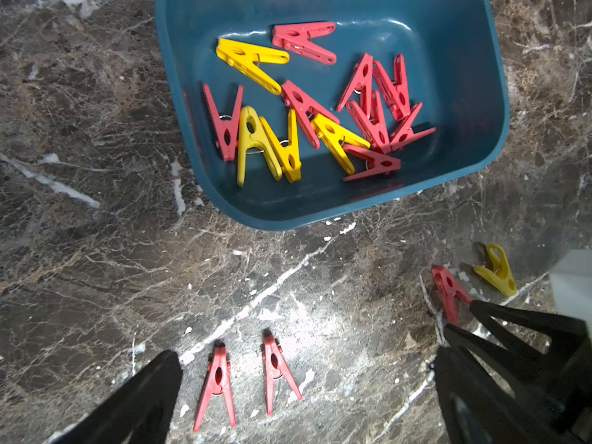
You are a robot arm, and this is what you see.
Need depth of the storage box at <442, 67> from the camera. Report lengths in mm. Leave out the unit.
236
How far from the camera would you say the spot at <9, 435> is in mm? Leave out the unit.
181
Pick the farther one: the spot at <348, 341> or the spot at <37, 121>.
spot at <348, 341>
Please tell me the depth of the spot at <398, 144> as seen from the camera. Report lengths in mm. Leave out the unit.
236
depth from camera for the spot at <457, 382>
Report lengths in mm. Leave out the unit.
83
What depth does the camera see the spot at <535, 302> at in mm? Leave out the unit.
301
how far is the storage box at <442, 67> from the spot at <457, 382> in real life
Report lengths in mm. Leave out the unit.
254
